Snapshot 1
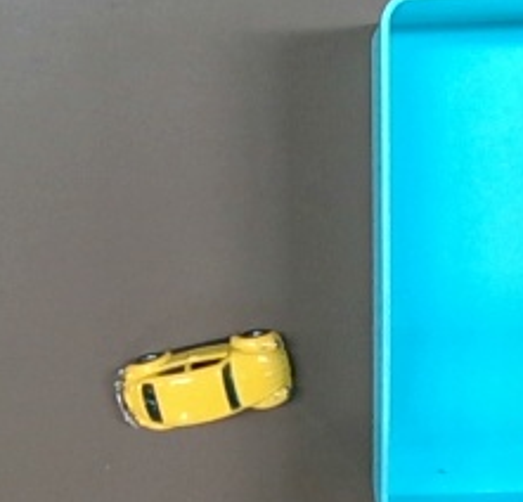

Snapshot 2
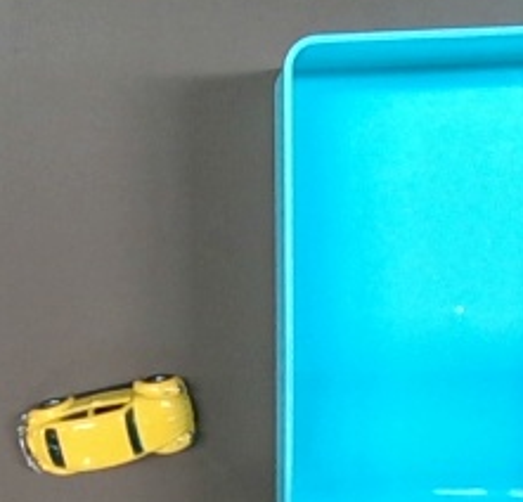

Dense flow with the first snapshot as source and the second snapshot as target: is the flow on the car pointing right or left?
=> Left.
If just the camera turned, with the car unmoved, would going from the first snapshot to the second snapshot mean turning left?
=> No.
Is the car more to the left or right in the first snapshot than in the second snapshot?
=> Right.
